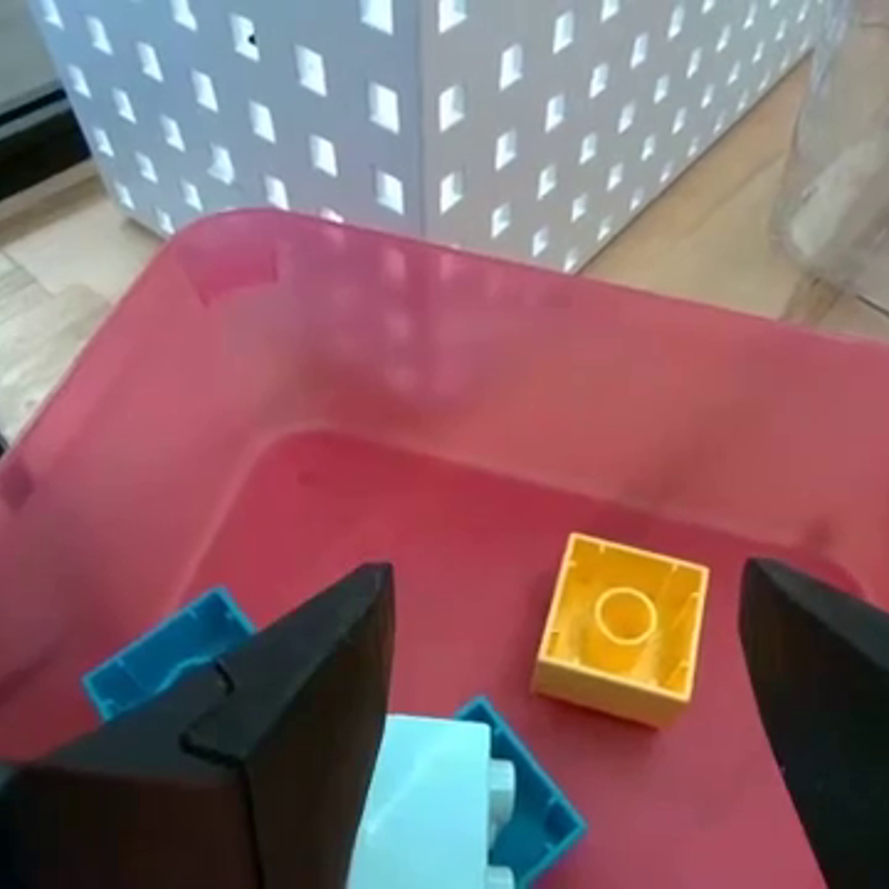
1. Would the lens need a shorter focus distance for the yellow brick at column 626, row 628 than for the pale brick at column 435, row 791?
no
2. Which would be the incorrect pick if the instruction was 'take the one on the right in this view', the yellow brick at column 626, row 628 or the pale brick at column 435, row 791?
the pale brick
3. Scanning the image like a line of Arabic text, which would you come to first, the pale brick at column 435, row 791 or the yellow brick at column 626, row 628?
the yellow brick
